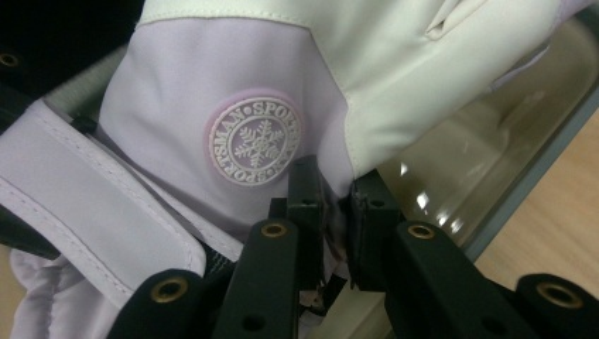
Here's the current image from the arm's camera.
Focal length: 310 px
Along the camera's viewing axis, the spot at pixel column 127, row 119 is 8.6 cm out.
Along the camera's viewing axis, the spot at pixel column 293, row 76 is 8.3 cm out.
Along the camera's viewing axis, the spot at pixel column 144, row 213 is 8.3 cm out.
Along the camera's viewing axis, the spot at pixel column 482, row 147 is 20.7 cm out.
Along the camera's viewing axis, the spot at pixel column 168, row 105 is 8.1 cm out.
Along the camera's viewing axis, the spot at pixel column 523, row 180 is 12.1 cm out.
